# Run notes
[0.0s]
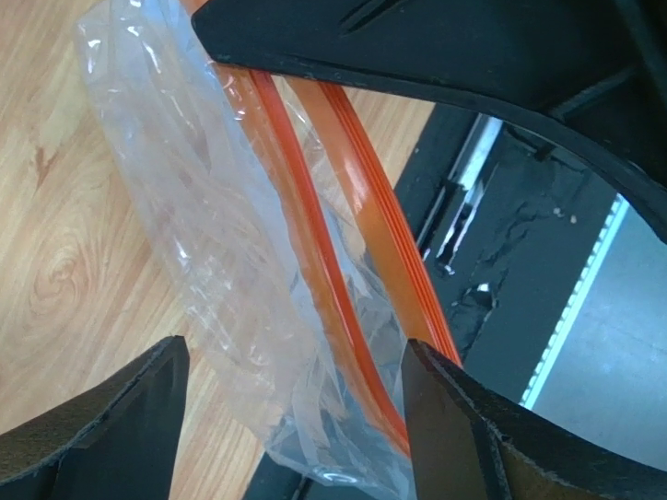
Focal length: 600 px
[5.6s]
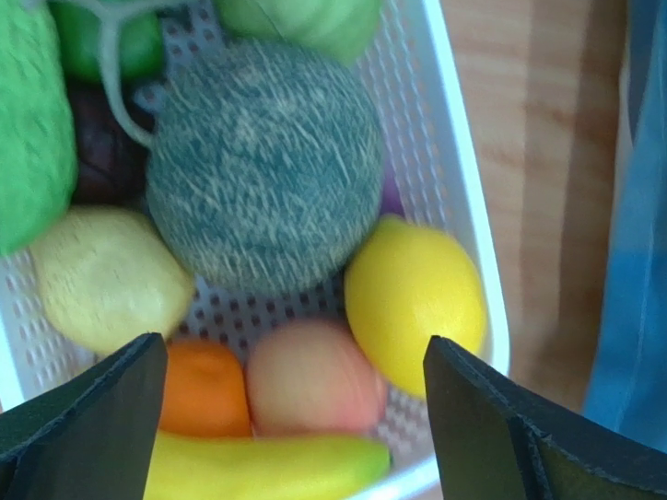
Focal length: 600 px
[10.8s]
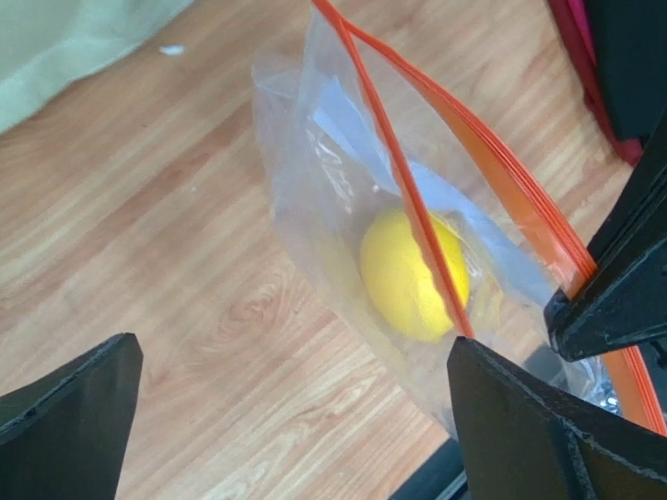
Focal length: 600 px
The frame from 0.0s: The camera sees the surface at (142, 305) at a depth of 0.365 meters.
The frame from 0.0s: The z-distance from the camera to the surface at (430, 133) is 0.417 meters.
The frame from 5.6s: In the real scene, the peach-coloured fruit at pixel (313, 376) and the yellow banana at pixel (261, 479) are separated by 0.057 meters, point to point.
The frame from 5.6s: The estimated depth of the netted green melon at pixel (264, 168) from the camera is 0.243 meters.
